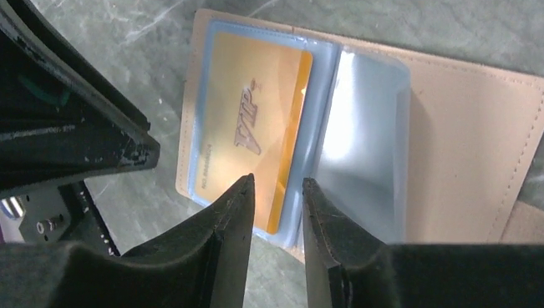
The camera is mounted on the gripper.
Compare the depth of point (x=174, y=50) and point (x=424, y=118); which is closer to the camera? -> point (x=424, y=118)
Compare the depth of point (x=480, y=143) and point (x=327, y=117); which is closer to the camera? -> point (x=480, y=143)
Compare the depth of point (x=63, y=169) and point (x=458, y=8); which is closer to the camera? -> point (x=458, y=8)
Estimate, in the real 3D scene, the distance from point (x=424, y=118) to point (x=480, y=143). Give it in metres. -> 0.021
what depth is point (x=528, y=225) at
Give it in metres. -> 0.120
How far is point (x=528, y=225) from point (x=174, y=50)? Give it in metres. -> 0.187
